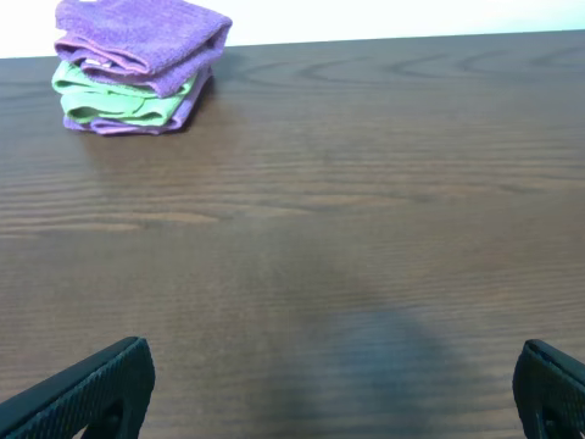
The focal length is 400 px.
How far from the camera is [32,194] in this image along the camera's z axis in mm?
362

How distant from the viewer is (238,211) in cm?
33.0

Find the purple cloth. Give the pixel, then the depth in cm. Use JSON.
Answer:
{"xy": [141, 34], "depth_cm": 39.2}

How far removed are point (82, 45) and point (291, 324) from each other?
312 millimetres

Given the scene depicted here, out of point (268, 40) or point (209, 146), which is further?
point (268, 40)

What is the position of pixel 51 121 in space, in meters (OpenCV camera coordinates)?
(-0.256, -0.105, 0.446)

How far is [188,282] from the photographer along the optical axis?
28.3 centimetres

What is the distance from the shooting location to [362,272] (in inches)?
10.93

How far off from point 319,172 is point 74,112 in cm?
24.1

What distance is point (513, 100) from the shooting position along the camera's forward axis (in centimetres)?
43.0

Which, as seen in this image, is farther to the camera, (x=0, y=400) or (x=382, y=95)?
(x=382, y=95)

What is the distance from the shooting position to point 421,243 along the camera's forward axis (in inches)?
11.53

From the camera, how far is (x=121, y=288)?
0.284 metres

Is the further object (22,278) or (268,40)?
(268,40)

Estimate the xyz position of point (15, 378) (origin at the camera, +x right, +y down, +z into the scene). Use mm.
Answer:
(-160, 92, 244)

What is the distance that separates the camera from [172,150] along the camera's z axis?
39.6 centimetres

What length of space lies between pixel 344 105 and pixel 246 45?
0.213 m

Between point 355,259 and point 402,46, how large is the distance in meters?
0.390
